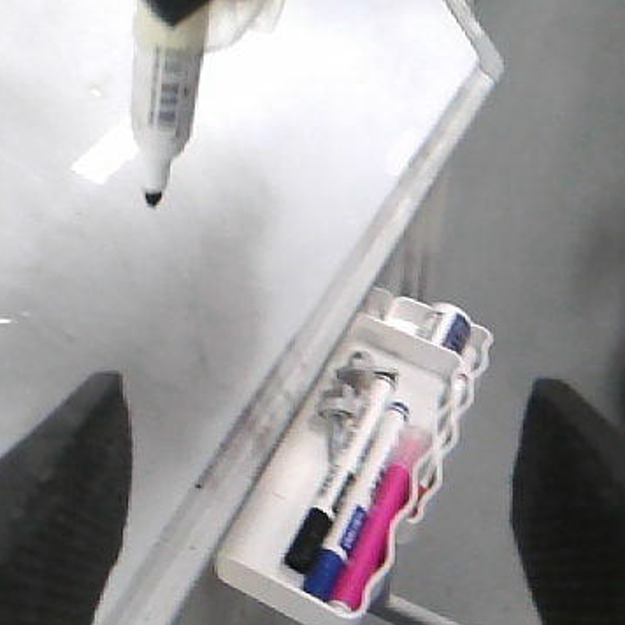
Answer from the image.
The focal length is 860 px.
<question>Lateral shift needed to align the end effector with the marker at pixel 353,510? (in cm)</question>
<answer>1.8 cm right</answer>
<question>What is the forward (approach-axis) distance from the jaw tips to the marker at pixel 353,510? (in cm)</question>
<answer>30.1 cm</answer>
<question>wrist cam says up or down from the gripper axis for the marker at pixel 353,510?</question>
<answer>down</answer>
